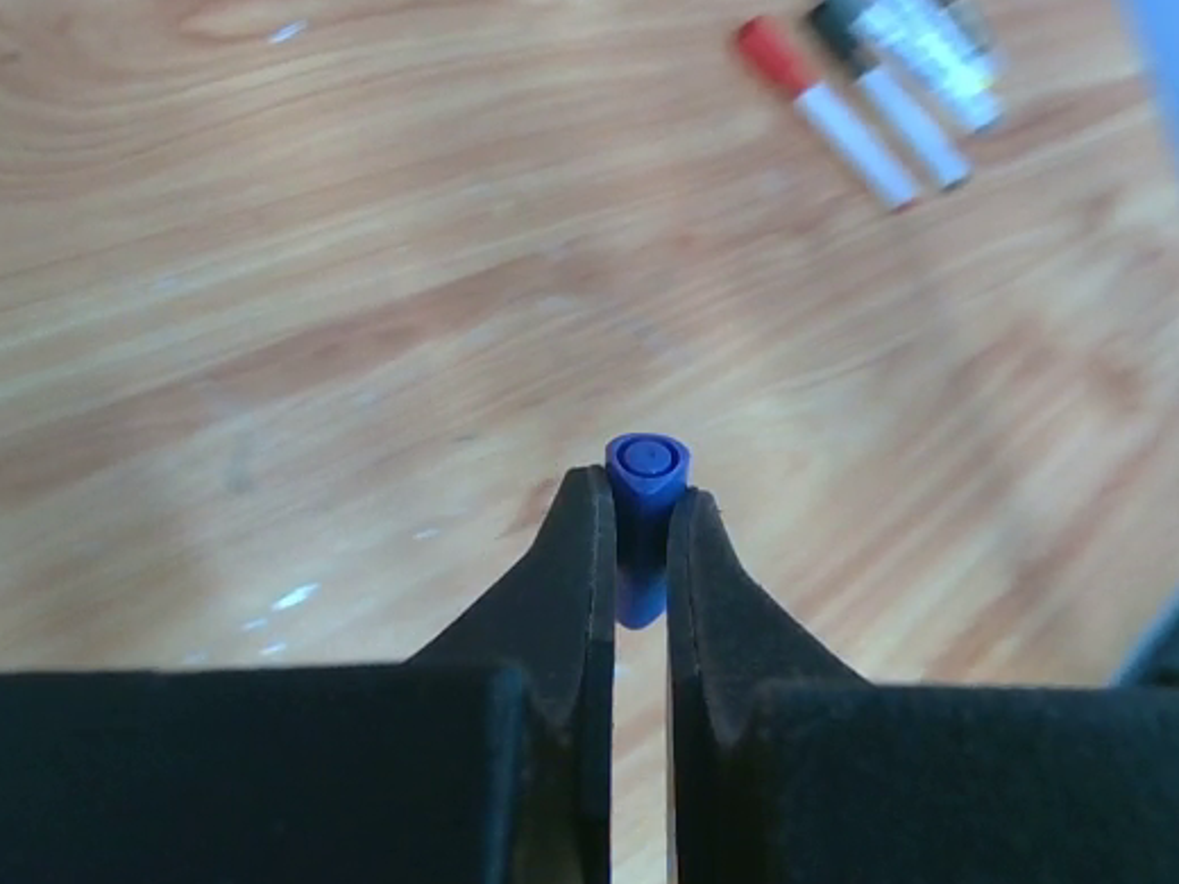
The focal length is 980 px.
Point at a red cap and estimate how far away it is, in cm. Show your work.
Pixel: (767, 48)
Opposite edges: (745, 22), (802, 90)
Size in the image = sqrt((802 - 745)**2 + (90 - 22)**2) = 89 px
Physical size ~ 3.4 cm
Depth = focal length * physical size / size in the image = 980 * 3.4 / 89 = 37.4 cm
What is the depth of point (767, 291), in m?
0.362
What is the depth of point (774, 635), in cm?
8.8
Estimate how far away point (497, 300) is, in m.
0.293
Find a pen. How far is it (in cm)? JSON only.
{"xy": [908, 119], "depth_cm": 42.3}
